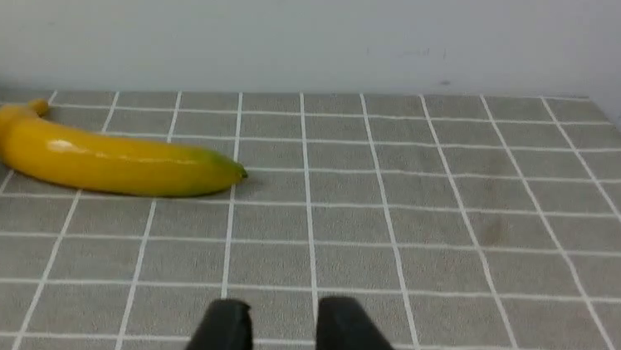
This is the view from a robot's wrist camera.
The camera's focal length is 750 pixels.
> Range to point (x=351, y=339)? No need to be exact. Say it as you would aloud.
ten centimetres
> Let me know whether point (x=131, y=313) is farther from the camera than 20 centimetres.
yes
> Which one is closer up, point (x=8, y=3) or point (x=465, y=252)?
point (x=465, y=252)
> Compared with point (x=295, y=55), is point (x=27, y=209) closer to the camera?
yes
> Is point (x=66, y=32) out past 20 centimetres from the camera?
yes
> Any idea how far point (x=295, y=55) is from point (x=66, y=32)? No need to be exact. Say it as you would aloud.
eighteen centimetres
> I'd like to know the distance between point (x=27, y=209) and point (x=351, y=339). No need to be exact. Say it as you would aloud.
thirty-eight centimetres
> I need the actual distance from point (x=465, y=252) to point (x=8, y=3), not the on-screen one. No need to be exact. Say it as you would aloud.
thirty-seven centimetres
